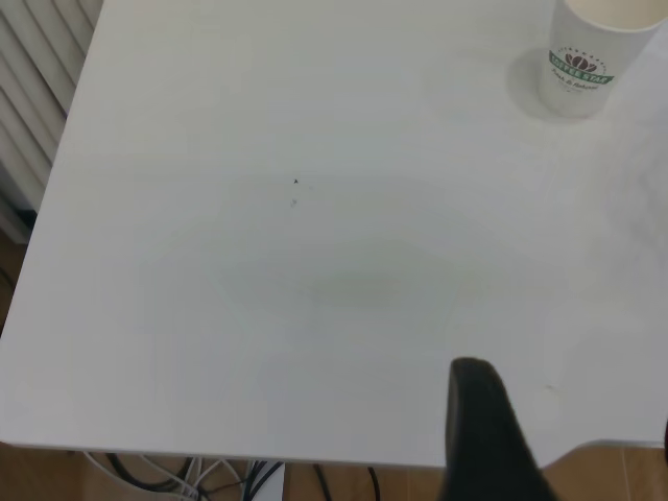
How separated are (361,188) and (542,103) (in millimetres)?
191

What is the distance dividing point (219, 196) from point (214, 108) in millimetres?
98

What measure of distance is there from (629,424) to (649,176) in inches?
8.63

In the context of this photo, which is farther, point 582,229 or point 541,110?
point 541,110

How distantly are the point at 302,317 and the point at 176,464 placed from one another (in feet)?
3.456

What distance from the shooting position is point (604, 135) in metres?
0.581

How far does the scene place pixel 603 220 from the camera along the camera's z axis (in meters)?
0.544

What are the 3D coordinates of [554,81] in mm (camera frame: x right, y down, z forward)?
(188, -156, 569)

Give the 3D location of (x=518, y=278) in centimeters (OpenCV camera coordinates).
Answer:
(14.5, 1.6, 52.4)

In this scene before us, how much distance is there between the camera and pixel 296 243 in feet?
1.781

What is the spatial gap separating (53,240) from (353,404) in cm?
29.1

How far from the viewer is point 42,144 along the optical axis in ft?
2.986

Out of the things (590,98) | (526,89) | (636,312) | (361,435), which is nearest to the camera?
(361,435)

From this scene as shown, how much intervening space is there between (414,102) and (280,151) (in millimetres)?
136

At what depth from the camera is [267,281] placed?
20.80 inches

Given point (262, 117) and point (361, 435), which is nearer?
point (361, 435)

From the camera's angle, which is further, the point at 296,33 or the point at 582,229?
the point at 296,33

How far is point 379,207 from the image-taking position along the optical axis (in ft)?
1.824

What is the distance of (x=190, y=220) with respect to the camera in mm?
555

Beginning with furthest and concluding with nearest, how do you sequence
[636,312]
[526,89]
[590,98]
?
1. [526,89]
2. [590,98]
3. [636,312]

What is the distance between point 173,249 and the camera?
54.3 centimetres

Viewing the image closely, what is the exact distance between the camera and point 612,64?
0.511 m

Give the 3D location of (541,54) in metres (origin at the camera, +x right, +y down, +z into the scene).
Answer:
(0.193, -0.197, 0.622)
